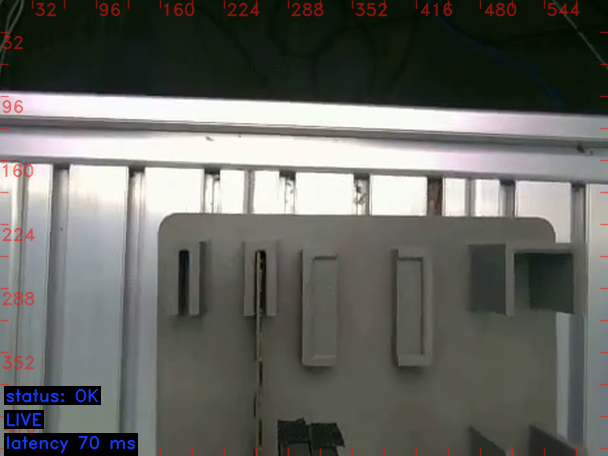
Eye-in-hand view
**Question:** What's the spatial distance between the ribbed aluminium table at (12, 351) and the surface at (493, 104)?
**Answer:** 112.0 cm

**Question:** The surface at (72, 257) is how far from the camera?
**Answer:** 26.4 cm

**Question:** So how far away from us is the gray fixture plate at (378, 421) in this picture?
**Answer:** 26.6 cm

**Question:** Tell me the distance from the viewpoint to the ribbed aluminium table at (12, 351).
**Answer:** 25.8 cm

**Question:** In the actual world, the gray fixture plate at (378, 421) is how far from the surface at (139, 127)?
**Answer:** 19.8 cm

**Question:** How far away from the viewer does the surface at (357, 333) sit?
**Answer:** 26.8 cm

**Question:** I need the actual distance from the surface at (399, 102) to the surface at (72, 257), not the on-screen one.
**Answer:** 98.2 cm

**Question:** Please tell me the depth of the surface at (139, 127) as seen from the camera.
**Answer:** 27.4 cm

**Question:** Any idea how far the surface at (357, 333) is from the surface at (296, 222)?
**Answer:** 6.5 cm

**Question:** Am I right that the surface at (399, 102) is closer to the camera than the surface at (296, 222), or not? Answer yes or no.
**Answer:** no

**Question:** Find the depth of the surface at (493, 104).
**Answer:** 116.6 cm

